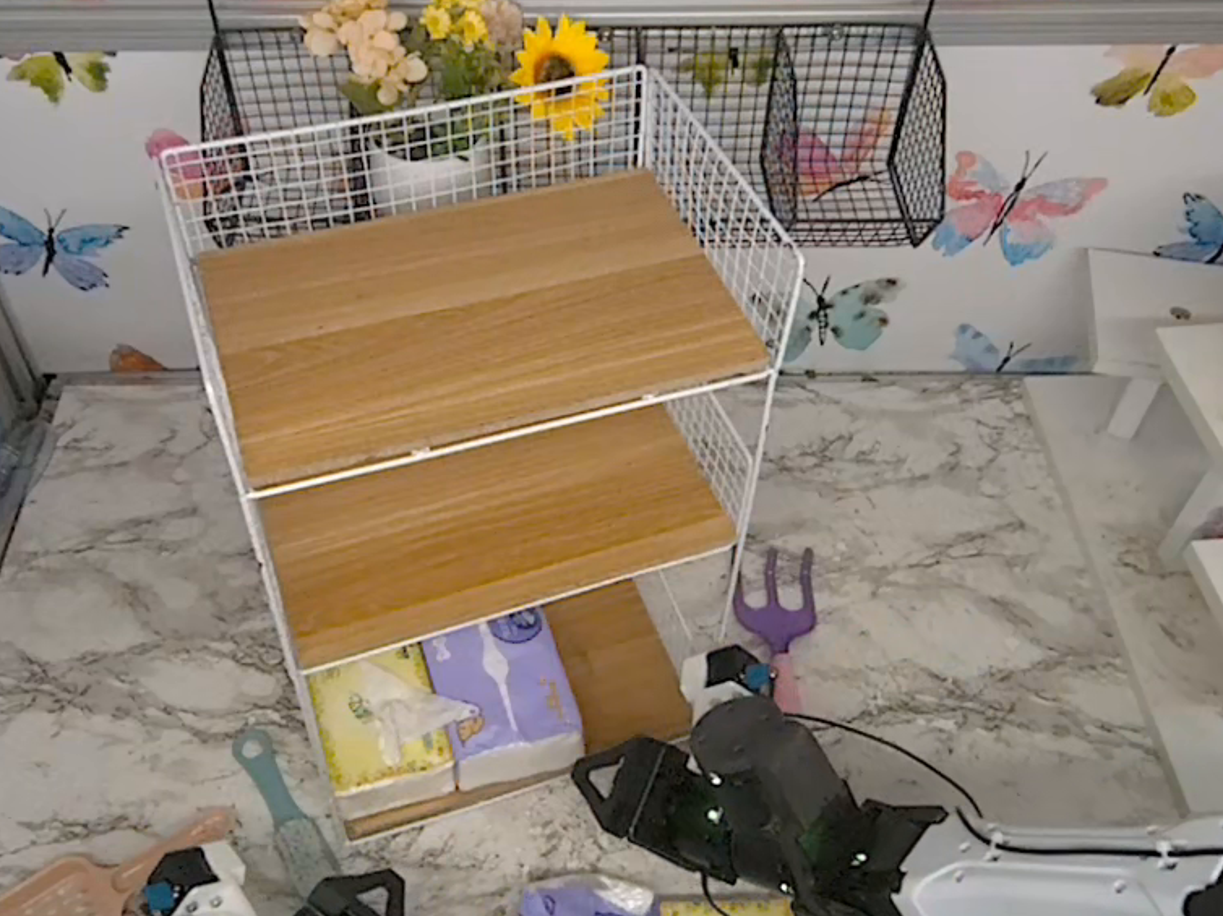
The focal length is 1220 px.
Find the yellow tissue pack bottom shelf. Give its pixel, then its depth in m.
(385, 719), 0.909 m
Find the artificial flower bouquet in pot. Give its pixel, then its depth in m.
(435, 68), 0.869 m
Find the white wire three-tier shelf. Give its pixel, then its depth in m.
(503, 359), 0.672 m
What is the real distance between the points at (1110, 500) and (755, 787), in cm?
62.0
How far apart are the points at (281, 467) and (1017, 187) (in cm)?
78.7
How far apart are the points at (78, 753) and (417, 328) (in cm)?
51.7
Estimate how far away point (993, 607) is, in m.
1.06
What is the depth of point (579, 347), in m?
0.68
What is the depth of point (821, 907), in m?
0.67
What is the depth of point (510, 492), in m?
0.82
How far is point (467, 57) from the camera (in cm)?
88.2
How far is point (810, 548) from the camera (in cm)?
109.7
